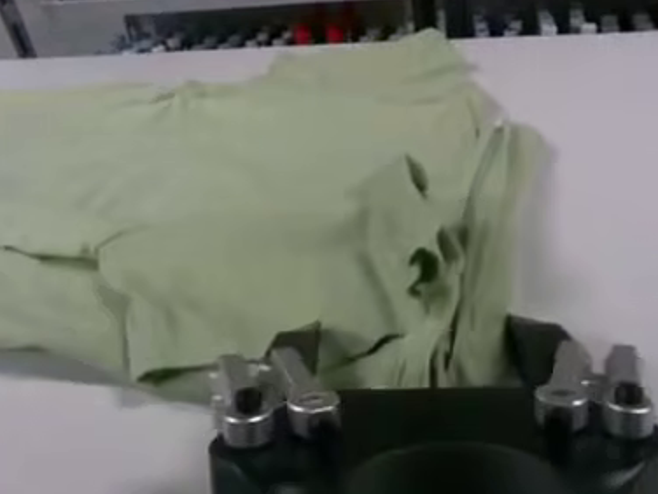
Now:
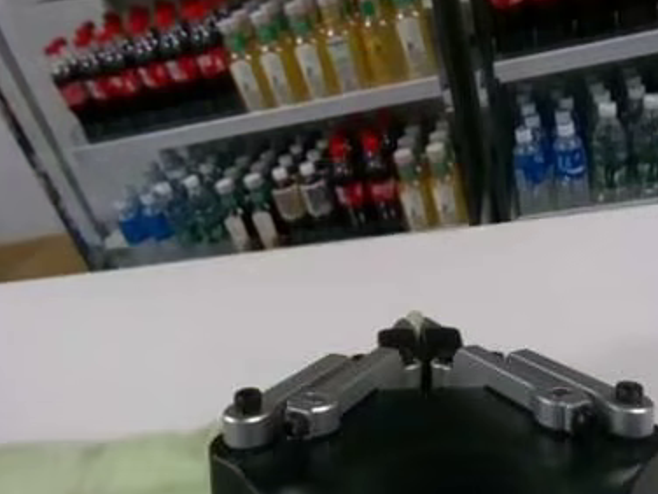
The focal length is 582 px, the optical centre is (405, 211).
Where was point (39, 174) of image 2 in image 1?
[9, 26]
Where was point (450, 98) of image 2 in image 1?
[411, 4]
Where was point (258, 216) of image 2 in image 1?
hidden
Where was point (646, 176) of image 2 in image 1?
hidden
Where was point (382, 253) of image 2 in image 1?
[331, 51]
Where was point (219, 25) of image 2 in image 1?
out of view
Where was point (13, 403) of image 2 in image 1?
[18, 115]
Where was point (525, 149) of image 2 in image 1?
hidden
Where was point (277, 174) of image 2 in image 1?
hidden
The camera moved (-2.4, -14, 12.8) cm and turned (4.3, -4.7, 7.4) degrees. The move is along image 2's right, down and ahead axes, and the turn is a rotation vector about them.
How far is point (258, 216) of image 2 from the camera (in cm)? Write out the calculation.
In image 1: hidden, so can't triangulate
Estimated depth ≈ 134.2 cm
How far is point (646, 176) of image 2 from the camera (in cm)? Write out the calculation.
In image 1: hidden, so can't triangulate
Estimated depth ≈ 113.2 cm
